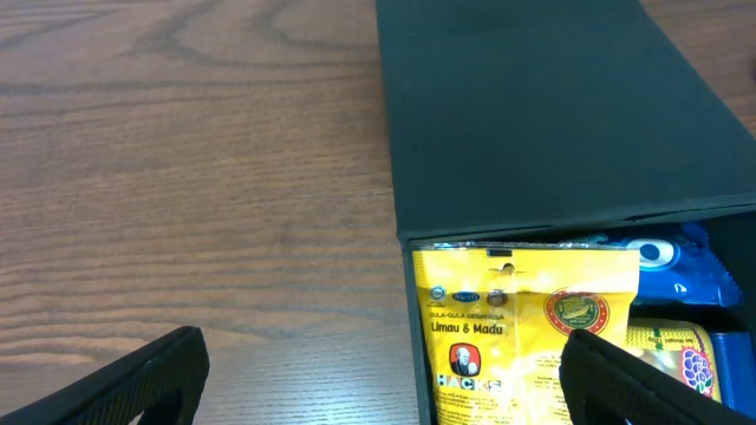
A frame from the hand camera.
Input: Which side of the image centre is crowded by the lid, right or left?
A) left
B) right
Output: B
Input: Is the blue packet @ (686, 278) inside a full-height crop that spans from the image's right edge to the gripper?
A) yes
B) no
Output: A
Input: Which has less clearance from the photo's top edge, the lid or the blue packet @ (686, 278)?
A) the blue packet
B) the lid
Output: B
Input: When the gripper slides sideways to push the lid, which side of the gripper trails, left or right, from the camera's view?
A) left
B) right
Output: A
Input: From the camera's own point of view, is the blue packet @ (686, 278) toward its left or right?
A) left
B) right
Output: B
